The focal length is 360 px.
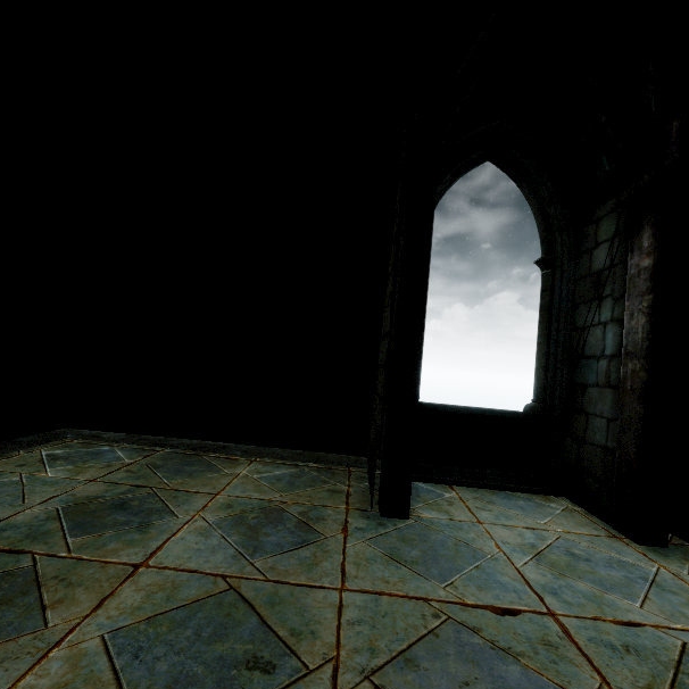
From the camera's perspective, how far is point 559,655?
5.72ft

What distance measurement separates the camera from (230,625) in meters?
1.73

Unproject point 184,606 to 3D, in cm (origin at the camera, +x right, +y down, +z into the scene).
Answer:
(-82, 136, 183)

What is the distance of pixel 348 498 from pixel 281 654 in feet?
6.54

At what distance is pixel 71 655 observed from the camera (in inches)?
58.4

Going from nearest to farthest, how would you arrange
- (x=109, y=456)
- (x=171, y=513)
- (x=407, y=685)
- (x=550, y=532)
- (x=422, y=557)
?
(x=407, y=685), (x=422, y=557), (x=171, y=513), (x=550, y=532), (x=109, y=456)

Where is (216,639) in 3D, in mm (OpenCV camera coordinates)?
(-589, 1366, 1640)

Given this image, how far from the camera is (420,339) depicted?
3266mm

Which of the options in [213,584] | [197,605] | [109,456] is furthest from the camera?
[109,456]

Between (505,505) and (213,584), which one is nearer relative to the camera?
(213,584)

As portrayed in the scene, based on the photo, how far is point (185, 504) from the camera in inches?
121

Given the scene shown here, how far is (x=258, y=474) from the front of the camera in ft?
13.2

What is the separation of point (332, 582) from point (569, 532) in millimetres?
2350

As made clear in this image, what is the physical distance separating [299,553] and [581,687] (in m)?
1.61

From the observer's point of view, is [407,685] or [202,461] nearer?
[407,685]

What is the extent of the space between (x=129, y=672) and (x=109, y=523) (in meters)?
1.46

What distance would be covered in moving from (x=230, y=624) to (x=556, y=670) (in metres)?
1.54

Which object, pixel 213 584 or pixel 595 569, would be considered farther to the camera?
pixel 595 569

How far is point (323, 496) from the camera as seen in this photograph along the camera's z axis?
355 cm

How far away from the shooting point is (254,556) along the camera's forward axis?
236cm

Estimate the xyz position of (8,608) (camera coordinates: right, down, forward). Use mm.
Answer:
(-1610, 1276, 1706)

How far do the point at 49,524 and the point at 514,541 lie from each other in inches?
138

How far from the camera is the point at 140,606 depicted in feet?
5.92
